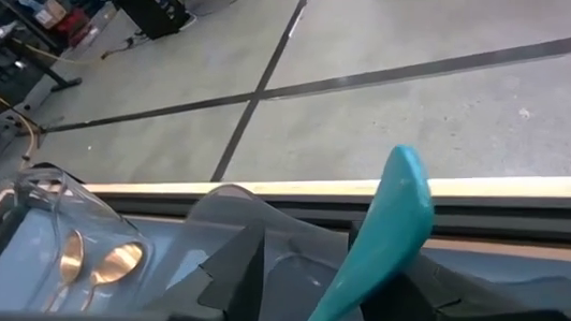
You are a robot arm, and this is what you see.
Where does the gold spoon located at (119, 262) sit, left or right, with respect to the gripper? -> left
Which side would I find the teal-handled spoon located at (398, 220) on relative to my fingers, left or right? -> right
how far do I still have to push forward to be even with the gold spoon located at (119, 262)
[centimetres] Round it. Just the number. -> 18
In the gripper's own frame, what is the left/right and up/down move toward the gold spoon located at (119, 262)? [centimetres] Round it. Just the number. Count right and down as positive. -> -16, 13
